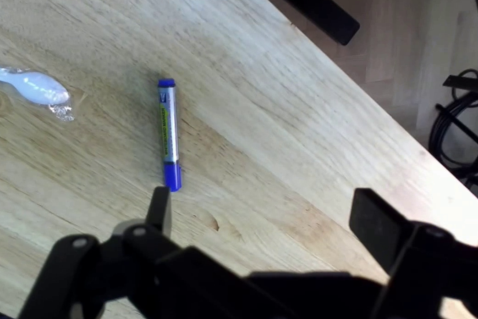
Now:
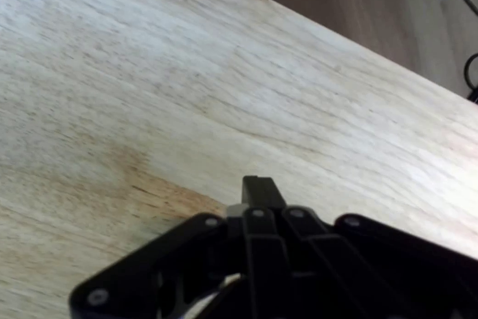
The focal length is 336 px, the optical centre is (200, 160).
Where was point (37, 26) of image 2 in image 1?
[152, 8]
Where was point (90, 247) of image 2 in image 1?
[147, 148]
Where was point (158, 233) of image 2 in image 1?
[188, 150]
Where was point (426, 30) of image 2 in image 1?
[437, 36]
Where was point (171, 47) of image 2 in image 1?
[228, 42]
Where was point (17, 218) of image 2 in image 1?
[110, 120]
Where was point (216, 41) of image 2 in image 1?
[256, 45]
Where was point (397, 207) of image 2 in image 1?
[331, 172]
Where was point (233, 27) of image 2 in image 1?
[269, 39]
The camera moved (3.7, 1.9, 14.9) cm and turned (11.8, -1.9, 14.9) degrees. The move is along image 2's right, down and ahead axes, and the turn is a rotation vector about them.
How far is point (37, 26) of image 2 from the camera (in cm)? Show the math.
In image 1: (152, 8)
Lens distortion: small
Without the rotation = (152, 8) rotated by (-11.8, 1.9, -14.9) degrees = (140, 100)
Disparity in x = 140 - 37 = 103 px
Pixels from centre = 140 - 200 = -60 px
Depth = (focal length · move right - pixels from centre · move ahead) / disparity = (336 · 3.7 - (-60) · 14.9) / 103 = (1243.2 - (-894)) / 103 = 2137.2 / 103 = 20.7 cm
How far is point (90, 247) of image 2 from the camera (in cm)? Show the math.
In image 1: (147, 148)
Lens distortion: small
Without the rotation = (147, 148) rotated by (-11.8, 1.9, -14.9) degrees = (165, 230)
Disparity in x = 165 - 90 = 75 px
Pixels from centre = 165 - 200 = -35 px
Depth = (focal length · move right - pixels from centre · move ahead) / disparity = (336 · 3.7 - (-35) · 14.9) / 75 = (1243.2 - (-521.5)) / 75 = 1764.7 / 75 = 23.5 cm
